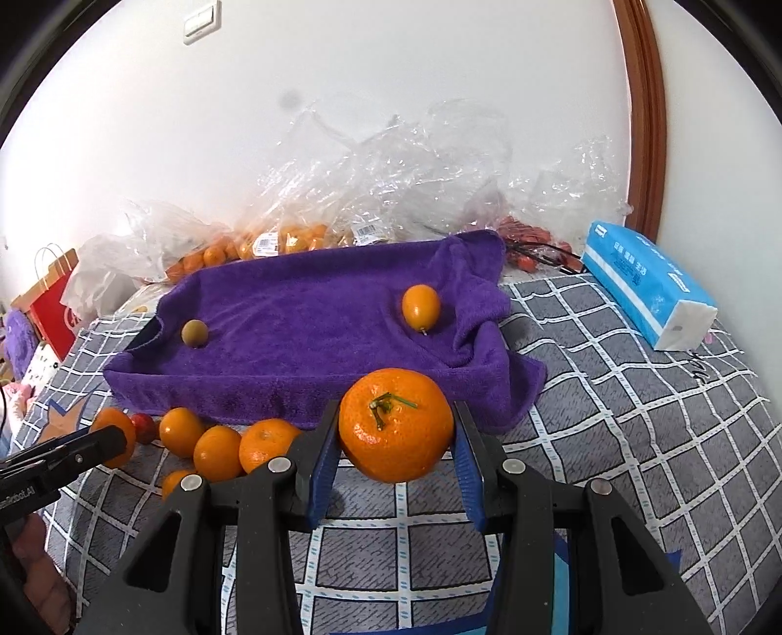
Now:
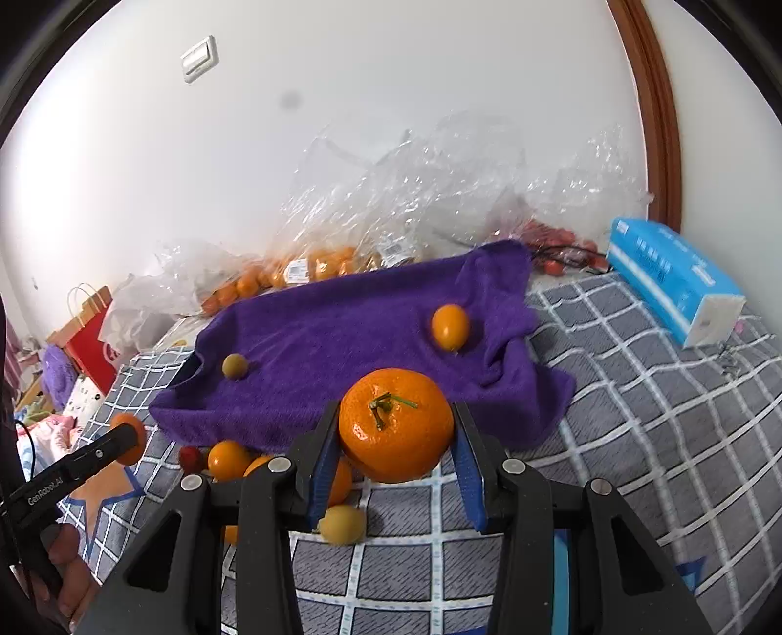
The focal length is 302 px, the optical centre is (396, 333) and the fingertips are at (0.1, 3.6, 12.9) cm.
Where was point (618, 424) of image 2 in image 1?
[589, 414]
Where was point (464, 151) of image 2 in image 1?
[451, 138]
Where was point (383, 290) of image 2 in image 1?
[353, 268]
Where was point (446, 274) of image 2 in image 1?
[419, 257]
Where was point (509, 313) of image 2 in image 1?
[483, 297]
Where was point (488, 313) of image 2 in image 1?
[460, 297]
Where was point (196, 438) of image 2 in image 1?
[150, 405]
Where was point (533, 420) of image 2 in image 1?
[505, 403]
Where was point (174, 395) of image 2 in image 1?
[129, 359]
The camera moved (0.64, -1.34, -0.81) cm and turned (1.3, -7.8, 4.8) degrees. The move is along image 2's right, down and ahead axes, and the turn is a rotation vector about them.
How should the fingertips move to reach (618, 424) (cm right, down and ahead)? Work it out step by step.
In image 1: (589, 414)
Lens distortion: too large to triangulate
Depth by eye ≈ 13.9 cm
Right of the camera ≈ 13.3 cm
Down from the camera ≈ 5.5 cm
From the fingertips = (right, down, depth) − fingertips = (13.3, 5.5, 13.9) − (0.1, 3.6, 12.9) = (13.2, 1.9, 1.0) cm
Is that point where the fingertips would close? no
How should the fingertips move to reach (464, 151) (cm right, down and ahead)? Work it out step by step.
In image 1: (451, 138)
Lens distortion: too large to triangulate
Depth by eye ≈ 25.8 cm
Right of the camera ≈ 6.8 cm
Down from the camera ≈ -18.3 cm
From the fingertips = (right, down, depth) − fingertips = (6.8, -18.3, 25.8) − (0.1, 3.6, 12.9) = (6.7, -21.9, 12.9) cm
Is that point where the fingertips would close? no
